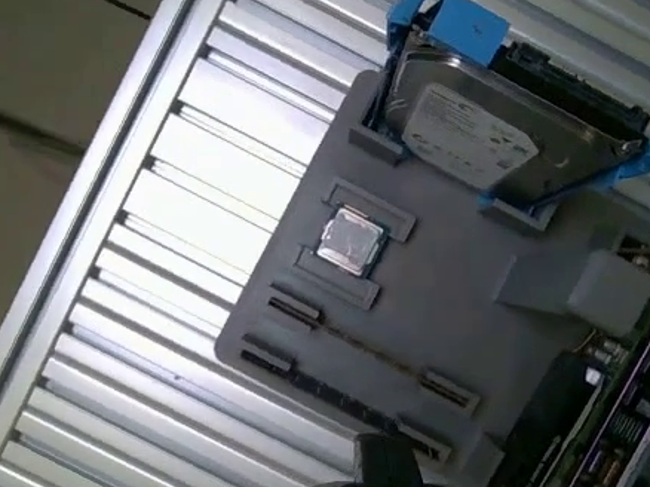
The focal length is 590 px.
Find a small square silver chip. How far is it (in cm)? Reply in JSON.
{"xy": [350, 241], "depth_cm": 35.5}
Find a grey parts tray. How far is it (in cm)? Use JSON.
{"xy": [407, 345], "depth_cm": 36.8}
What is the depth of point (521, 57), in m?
0.220
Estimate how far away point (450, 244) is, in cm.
36.6
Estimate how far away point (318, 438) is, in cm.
38.0
